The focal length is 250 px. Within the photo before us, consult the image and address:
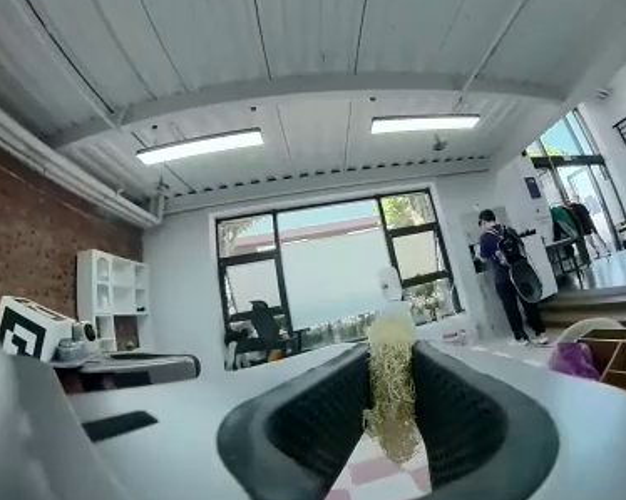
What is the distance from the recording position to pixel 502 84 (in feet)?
5.87

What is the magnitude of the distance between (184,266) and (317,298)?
6.456 ft

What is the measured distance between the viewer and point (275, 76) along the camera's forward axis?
190.6 cm

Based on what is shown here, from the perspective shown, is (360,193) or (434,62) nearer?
(434,62)

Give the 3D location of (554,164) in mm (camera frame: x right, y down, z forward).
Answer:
(5065, -1776, 3559)

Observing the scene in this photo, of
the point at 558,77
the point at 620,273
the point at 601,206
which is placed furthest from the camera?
the point at 601,206

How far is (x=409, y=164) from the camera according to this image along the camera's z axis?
12.107ft

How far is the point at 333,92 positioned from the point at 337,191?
6.624 feet

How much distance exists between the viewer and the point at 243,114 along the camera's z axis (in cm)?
233.5

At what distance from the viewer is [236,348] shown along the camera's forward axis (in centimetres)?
336.4

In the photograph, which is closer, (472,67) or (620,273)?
(472,67)

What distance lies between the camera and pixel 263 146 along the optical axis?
2.92 metres

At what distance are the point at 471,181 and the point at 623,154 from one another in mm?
4557

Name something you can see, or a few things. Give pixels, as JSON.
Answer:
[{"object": "sponge", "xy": [389, 398]}]

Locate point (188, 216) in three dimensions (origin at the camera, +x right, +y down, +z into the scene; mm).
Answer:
(-1919, -467, 3909)

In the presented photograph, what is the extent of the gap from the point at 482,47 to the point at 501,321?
131.86 inches

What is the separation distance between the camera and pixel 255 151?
3.00 m

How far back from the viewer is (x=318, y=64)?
1799mm
